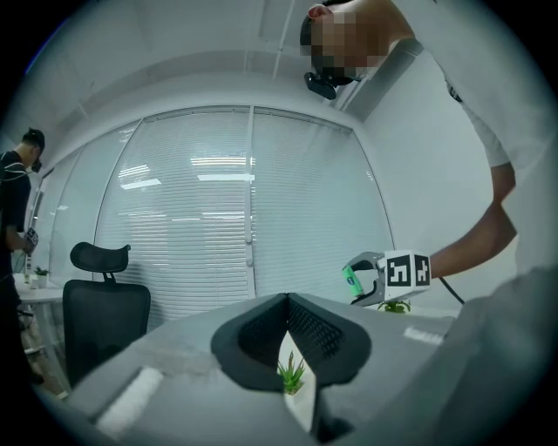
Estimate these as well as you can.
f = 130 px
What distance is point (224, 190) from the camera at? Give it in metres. ~0.68 metres
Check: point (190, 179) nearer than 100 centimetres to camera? yes
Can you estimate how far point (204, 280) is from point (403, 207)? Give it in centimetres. ~142 centimetres
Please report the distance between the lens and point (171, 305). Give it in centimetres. ~48 centimetres
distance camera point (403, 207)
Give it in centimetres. ~82 centimetres
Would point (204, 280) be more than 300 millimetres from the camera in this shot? yes
